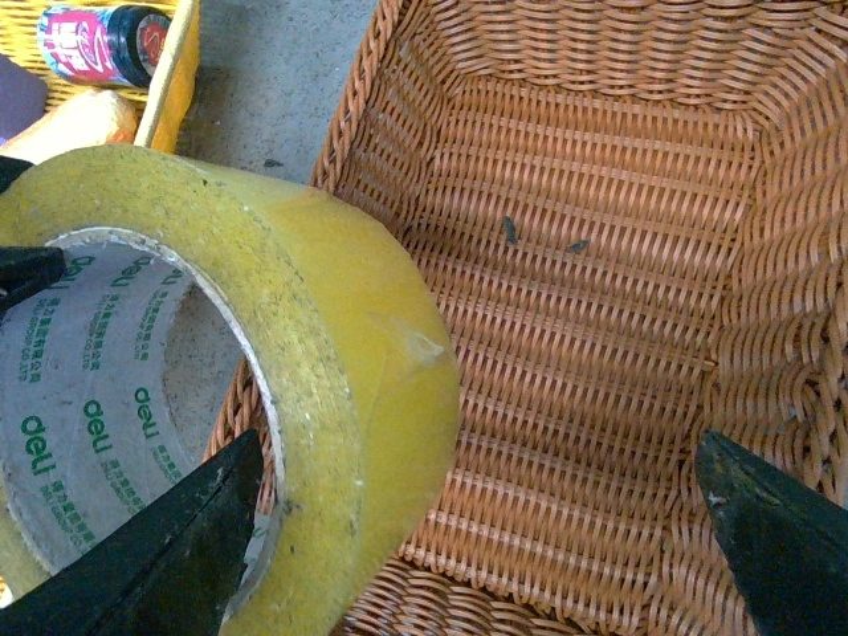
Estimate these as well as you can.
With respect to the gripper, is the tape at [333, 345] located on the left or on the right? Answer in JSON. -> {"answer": "left"}
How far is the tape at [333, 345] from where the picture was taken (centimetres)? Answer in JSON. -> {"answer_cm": 8.2}
